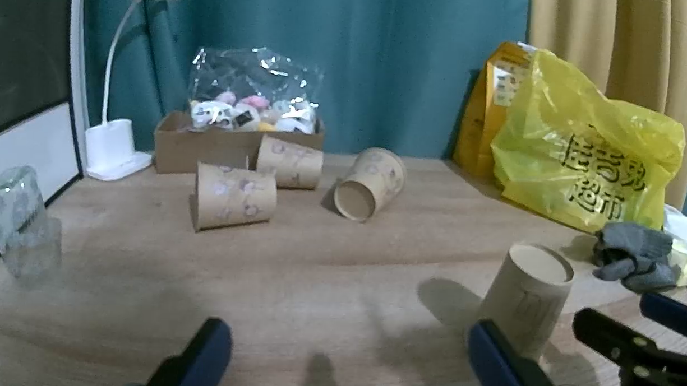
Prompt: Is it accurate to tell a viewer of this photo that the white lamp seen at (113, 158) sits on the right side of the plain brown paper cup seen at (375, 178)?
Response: no

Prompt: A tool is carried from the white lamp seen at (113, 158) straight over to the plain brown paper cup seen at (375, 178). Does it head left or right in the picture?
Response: right

